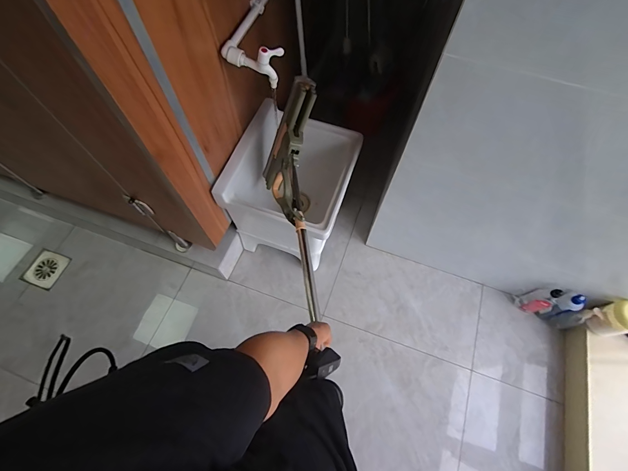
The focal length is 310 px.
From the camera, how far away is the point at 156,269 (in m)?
1.34

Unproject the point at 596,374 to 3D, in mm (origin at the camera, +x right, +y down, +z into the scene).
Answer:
(1161, 571, 1287)

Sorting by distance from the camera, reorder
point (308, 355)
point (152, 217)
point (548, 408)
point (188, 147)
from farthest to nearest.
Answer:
point (548, 408) > point (152, 217) > point (188, 147) > point (308, 355)

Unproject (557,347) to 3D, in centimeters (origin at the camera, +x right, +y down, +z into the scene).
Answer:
(97.0, 44.8, 124.9)

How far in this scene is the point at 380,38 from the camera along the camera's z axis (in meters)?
1.29

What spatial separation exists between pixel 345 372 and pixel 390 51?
1.31m

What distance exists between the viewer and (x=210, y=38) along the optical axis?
0.73 m

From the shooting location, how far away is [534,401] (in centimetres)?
123.7

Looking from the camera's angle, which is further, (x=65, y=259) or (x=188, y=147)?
(x=65, y=259)

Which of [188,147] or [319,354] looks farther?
[188,147]

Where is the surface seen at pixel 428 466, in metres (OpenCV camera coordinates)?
(0.395, 0.797, 1.080)

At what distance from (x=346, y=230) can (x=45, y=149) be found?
122.8 cm

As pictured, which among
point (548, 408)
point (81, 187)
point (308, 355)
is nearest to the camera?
point (308, 355)

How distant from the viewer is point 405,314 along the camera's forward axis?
50.88 inches

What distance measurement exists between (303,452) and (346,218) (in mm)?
1149

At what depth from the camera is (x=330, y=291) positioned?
131.0cm

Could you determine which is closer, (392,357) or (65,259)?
(392,357)

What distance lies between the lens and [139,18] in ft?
1.79

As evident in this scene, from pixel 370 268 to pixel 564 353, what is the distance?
0.80 m

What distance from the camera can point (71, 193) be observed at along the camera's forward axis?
1330 millimetres

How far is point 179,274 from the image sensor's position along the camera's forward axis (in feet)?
4.37

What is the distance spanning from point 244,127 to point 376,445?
3.780 feet

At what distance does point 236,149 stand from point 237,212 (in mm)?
372
